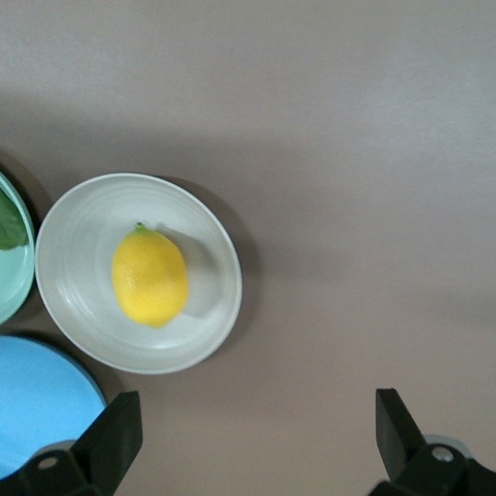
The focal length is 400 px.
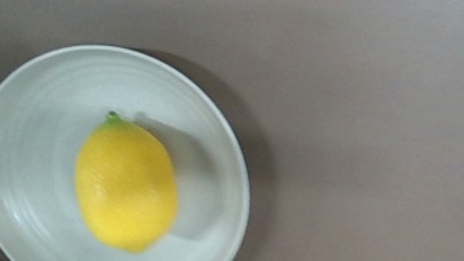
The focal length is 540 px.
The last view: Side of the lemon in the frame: left.
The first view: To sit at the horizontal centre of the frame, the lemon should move right.
